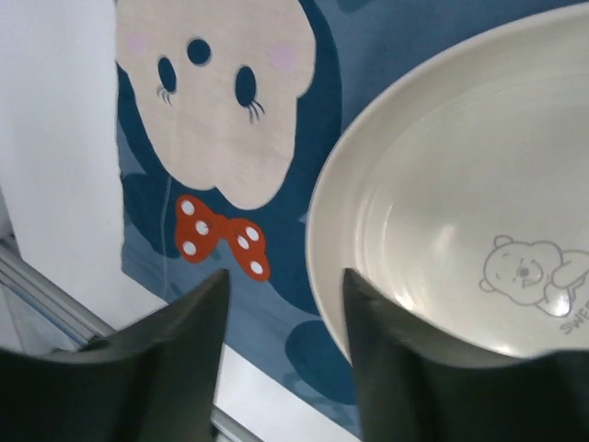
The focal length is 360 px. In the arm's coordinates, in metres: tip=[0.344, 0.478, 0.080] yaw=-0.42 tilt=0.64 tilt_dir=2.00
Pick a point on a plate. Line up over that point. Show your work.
Plate: pixel (451, 195)
Going straight down, the gripper lands at: (317, 241)
Error right in the image ~ 0.052 m
Error up in the image ~ 0.028 m
Image right, in the arm's axes = (cos(yaw), sin(yaw)) = (cos(-0.42), sin(-0.42)) = (0.913, -0.408)
Image up, in the arm's axes = (-sin(yaw), cos(yaw)) = (0.408, 0.913)
Move = error right * image right + error up * image up = 0.052 * (0.913, -0.408) + 0.028 * (0.408, 0.913) = (0.059, 0.004) m
Goal = tip + move = (0.344, 0.478) + (0.059, 0.004) = (0.403, 0.482) m
Length of the move = sqrt(0.059**2 + 0.004**2) = 0.059 m
Lined up already (within 0.02 m)? 0.059 >= 0.02, so no
